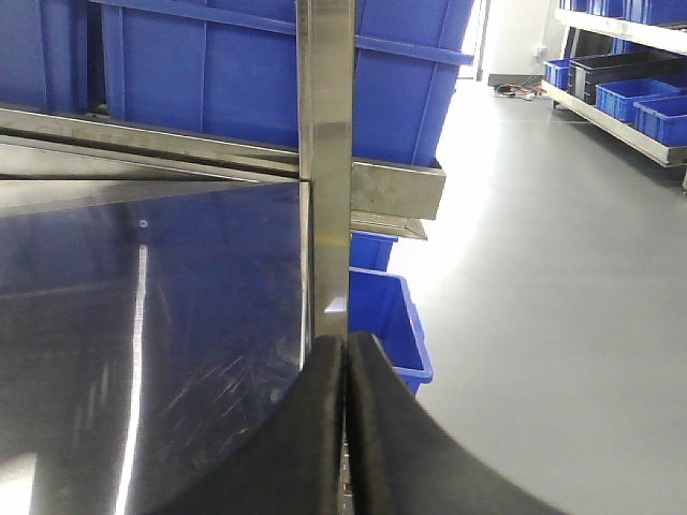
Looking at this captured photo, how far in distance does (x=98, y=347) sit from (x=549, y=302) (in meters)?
1.75

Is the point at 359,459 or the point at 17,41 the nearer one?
the point at 359,459

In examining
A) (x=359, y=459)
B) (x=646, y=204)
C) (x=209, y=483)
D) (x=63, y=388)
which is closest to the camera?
(x=209, y=483)

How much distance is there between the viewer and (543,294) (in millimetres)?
1906

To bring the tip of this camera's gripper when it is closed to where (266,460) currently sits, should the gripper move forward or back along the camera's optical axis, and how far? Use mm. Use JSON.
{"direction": "back", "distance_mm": 51}

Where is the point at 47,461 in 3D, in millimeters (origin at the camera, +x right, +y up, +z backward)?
(-154, -116, -277)

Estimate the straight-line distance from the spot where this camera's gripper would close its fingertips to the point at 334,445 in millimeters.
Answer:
43

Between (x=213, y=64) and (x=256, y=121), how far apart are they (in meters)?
0.09

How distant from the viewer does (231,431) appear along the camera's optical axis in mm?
300

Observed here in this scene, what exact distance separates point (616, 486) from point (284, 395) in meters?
1.36

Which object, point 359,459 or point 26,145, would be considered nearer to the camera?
point 359,459

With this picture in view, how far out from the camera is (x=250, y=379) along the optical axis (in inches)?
13.31

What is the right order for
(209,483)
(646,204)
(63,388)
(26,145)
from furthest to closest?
(646,204) > (26,145) > (63,388) > (209,483)

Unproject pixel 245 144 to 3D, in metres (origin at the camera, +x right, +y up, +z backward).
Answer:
(-0.127, 0.120, -0.681)

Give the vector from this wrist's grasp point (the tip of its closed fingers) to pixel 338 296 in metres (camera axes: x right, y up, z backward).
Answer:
(-0.008, -0.047, -0.575)

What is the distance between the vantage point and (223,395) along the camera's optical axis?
1.067ft

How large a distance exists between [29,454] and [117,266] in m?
0.20

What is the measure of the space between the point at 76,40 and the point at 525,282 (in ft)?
5.56

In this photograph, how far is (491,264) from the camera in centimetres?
210.1

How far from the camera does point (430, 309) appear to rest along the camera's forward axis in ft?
5.92

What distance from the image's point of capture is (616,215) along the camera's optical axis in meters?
2.57

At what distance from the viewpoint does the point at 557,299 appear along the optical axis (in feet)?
6.17

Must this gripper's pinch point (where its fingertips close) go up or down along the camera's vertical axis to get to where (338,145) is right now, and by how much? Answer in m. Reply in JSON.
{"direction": "up", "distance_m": 0.140}

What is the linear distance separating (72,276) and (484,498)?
45.1 centimetres

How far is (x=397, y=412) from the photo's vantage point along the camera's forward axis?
0.275ft

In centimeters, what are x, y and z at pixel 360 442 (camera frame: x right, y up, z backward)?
(0.3, -3.3, -8.7)

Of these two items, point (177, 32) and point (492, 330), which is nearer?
point (177, 32)
